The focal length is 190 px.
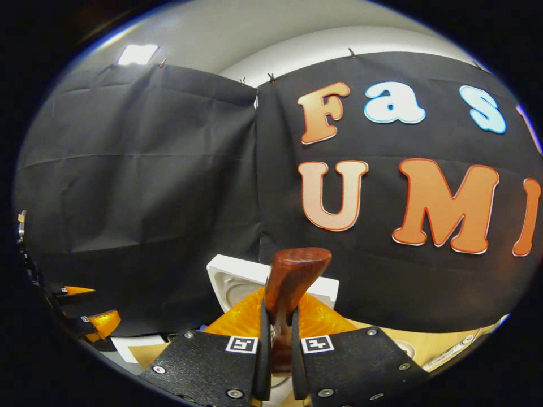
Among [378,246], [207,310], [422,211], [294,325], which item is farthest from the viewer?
[207,310]

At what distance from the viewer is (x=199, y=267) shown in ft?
2.772

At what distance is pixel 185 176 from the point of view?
777 millimetres

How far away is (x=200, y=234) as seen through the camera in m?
0.848

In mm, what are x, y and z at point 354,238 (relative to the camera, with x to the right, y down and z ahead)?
(314, 149, 628)

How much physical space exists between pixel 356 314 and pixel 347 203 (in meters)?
0.565

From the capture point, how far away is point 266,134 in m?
0.984

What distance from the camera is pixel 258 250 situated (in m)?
1.129

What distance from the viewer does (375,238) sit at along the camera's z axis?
56.6cm

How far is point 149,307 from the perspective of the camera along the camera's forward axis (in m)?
0.580

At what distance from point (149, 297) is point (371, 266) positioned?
996 mm

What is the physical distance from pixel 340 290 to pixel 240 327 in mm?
755

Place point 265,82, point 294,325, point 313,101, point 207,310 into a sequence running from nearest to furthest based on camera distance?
1. point 294,325
2. point 313,101
3. point 207,310
4. point 265,82

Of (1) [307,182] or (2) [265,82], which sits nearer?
(1) [307,182]

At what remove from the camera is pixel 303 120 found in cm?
77.9

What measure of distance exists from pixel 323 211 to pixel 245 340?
0.702 metres

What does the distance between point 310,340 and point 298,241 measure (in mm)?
796

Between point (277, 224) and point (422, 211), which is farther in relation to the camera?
point (277, 224)

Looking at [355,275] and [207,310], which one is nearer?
[355,275]

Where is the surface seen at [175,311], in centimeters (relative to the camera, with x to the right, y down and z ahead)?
(-51.0, 63.1, 68.3)

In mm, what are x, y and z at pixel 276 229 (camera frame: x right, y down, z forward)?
(25, 154, 948)

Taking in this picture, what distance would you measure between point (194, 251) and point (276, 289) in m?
0.864

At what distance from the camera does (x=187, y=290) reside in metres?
0.776
